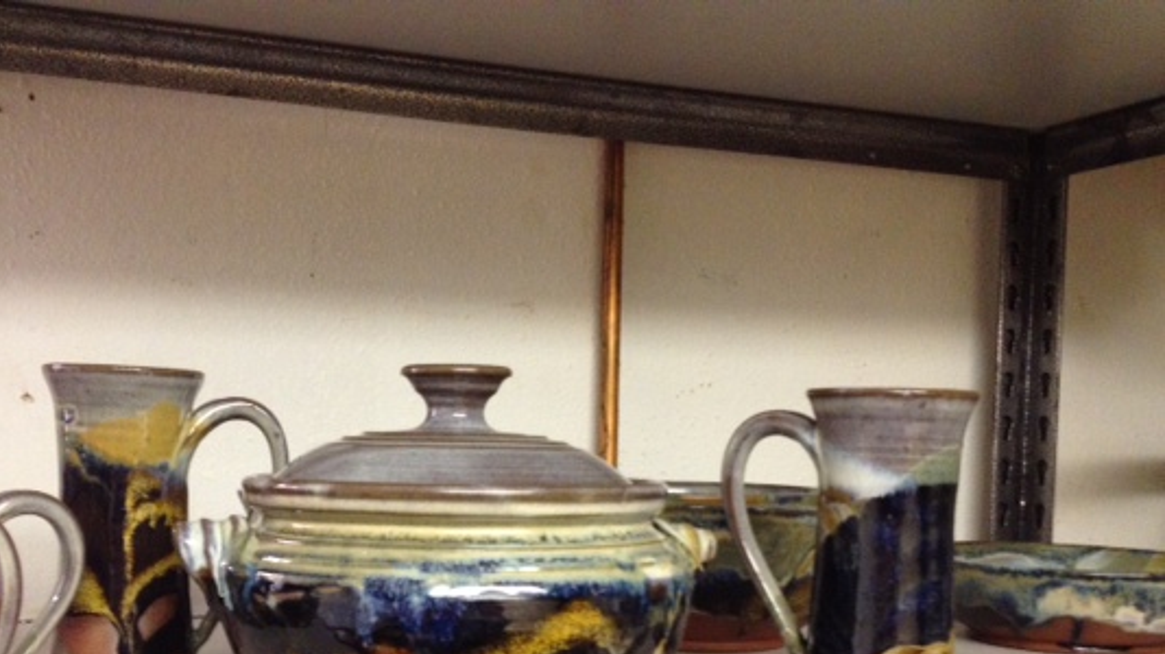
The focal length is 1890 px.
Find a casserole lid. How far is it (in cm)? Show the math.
Position in the image: (450, 456)
Edges: (249, 478), (664, 491)
Span in pixels = sqrt((664 - 249)^2 + (491 - 478)^2) = 415 px
Physical span: about 20.0 cm
Depth = focal length * physical span / span in pixels = 1890 * 20.0 / 415 = 91.1 cm
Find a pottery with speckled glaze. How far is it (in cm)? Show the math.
Position in the image: (450, 587)
Edges: (193, 574), (686, 596)
Span in pixels = sqrt((686 - 193)^2 + (596 - 574)^2) = 493 px
Physical span: about 22.7 cm
Depth = focal length * physical span / span in pixels = 1890 * 22.7 / 493 = 87.0 cm
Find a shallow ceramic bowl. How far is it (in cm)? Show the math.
Position in the image: (727, 572)
Edges: (729, 650), (760, 485)
Span in pixels = sqrt((760 - 729)^2 + (650 - 485)^2) = 168 px
Physical span: about 10.1 cm
Depth = focal length * physical span / span in pixels = 1890 * 10.1 / 168 = 113.6 cm
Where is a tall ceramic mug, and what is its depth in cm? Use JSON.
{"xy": [871, 554], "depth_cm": 94.1}
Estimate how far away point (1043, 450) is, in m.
1.444
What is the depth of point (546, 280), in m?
1.322
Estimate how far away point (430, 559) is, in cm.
85.2
